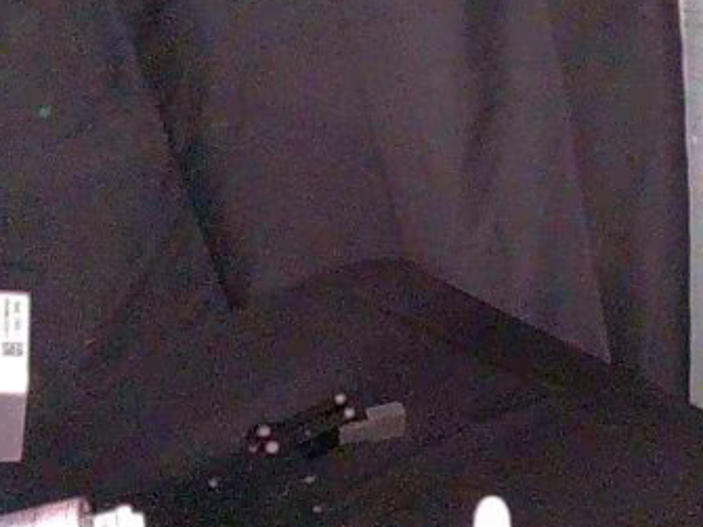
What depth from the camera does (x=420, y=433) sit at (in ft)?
1.944

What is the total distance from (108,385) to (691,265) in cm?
62.9

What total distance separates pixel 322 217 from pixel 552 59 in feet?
0.915

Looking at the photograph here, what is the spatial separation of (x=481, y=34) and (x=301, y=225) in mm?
257

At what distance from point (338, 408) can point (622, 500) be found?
0.662 feet

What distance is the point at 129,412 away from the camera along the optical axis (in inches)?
28.09

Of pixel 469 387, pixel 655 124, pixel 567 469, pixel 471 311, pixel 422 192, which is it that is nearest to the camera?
pixel 567 469

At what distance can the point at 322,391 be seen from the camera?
2.199ft

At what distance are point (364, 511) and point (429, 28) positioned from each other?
46.7 cm

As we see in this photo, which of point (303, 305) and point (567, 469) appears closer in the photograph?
point (567, 469)

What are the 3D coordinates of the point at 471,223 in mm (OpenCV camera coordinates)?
(129, -42, 886)

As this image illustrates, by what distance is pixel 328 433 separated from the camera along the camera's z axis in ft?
1.329

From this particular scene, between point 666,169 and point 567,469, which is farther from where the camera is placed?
point 666,169

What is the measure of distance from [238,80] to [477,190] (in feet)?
0.884

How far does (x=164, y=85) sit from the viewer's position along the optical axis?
74.3 centimetres

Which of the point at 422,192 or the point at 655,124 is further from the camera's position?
the point at 422,192

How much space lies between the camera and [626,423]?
0.549 meters

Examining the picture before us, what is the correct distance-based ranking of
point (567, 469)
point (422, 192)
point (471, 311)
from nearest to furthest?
point (567, 469), point (471, 311), point (422, 192)

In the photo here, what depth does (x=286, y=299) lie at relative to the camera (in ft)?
2.755

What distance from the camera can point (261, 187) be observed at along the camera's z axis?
0.817 meters

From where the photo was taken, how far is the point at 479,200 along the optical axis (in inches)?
34.49

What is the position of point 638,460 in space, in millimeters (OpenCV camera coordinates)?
(187, 128, 515)

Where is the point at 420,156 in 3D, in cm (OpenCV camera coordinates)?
(7.2, -10.8, 85.1)
